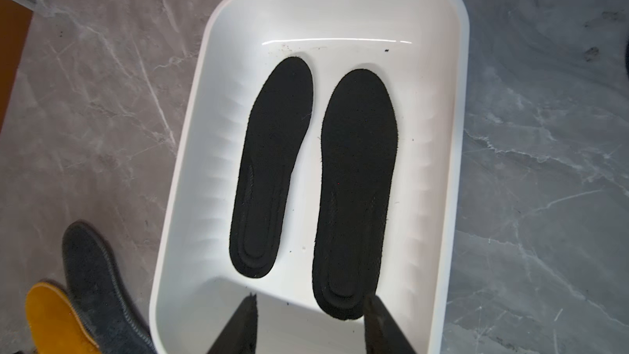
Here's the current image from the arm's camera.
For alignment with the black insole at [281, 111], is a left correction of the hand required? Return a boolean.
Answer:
True
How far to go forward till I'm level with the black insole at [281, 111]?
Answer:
23.7 cm in the pointing direction.
